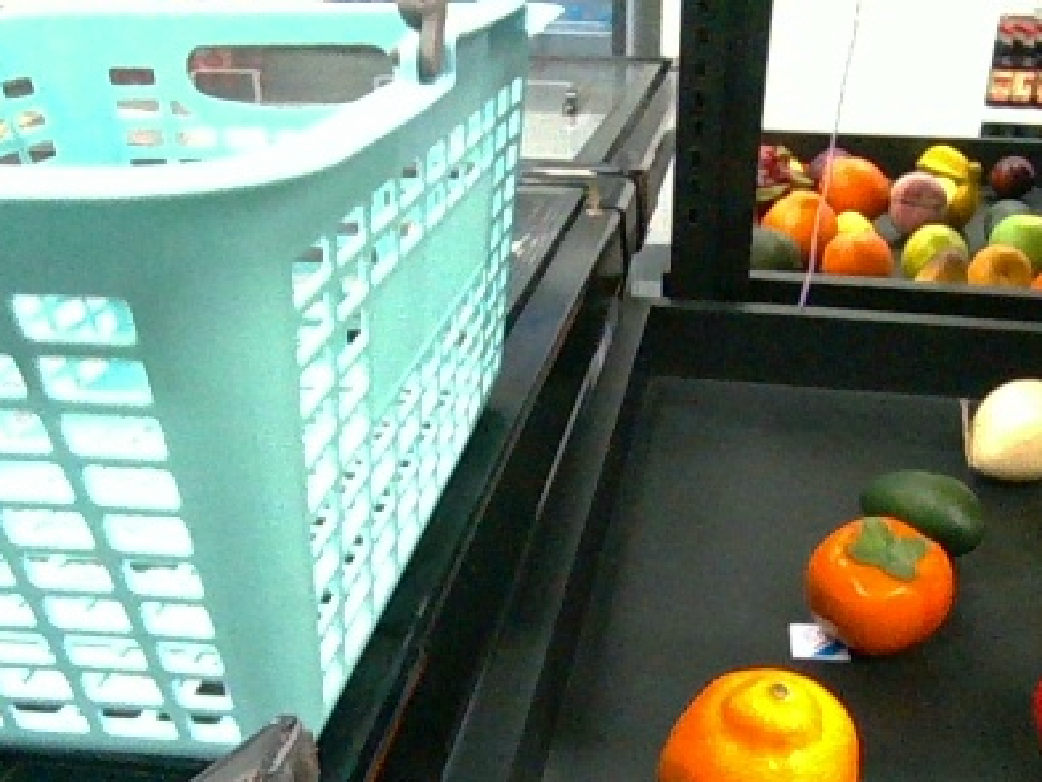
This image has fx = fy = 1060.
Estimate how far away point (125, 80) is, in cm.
50.7
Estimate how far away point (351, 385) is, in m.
0.313
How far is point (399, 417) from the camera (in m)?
0.380
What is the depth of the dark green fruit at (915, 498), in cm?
73.4
